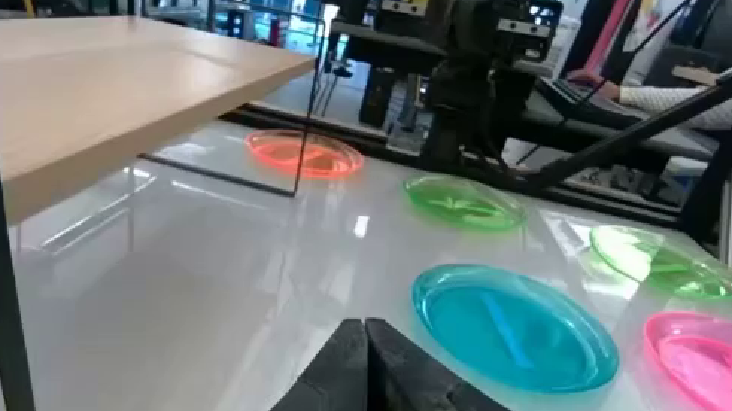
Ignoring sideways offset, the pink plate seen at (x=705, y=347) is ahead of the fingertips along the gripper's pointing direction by 26.4 centimetres.
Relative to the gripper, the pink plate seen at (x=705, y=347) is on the right.
